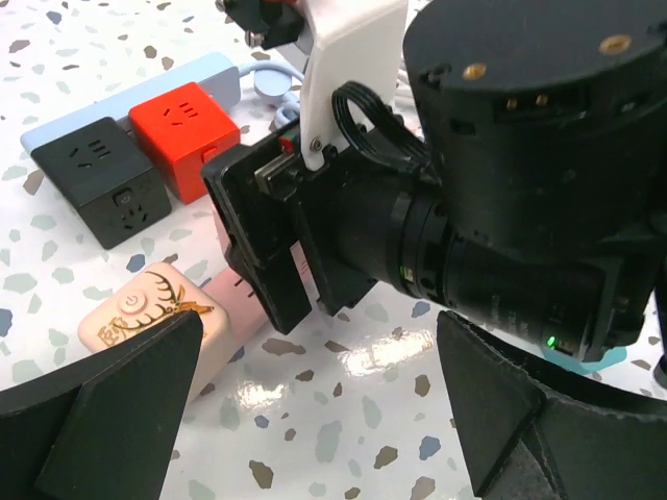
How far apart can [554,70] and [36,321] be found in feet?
1.062

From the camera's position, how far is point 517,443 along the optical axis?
84 mm

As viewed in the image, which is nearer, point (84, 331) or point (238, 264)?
point (84, 331)

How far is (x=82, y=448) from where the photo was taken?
3.13 inches

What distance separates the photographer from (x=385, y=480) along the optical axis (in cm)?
26.5

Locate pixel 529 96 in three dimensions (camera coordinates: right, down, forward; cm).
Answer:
(3.4, -2.8, 7.2)

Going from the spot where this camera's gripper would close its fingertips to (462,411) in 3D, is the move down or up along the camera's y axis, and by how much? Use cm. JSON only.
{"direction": "down", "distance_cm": 2.3}

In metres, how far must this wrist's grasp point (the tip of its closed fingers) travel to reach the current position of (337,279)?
0.046

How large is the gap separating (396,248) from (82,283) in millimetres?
247

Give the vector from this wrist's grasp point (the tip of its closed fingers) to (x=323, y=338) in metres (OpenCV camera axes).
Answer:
(-0.004, 0.039, 0.156)

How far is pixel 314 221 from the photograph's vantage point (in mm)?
168

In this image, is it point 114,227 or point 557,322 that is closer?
point 557,322

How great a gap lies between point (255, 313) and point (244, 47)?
320mm

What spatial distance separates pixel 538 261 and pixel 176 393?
0.112m

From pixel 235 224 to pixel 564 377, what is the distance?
0.126 meters

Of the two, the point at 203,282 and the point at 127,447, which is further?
the point at 203,282

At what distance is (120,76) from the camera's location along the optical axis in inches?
15.35

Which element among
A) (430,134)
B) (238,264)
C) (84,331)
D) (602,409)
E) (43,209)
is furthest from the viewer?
(43,209)

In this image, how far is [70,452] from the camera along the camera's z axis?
76mm

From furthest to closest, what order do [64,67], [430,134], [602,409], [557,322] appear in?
[64,67]
[557,322]
[430,134]
[602,409]

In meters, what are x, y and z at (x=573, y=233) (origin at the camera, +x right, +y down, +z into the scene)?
(0.055, -0.005, 0.095)

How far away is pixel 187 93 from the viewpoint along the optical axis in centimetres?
31.1

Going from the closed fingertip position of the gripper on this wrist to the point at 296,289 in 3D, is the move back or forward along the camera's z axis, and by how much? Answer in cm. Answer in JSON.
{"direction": "forward", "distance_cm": 5.9}

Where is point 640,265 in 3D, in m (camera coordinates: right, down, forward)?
(0.087, 0.003, 0.116)

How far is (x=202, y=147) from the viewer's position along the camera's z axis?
295 millimetres

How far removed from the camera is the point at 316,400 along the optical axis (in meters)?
0.281

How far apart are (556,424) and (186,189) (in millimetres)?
305
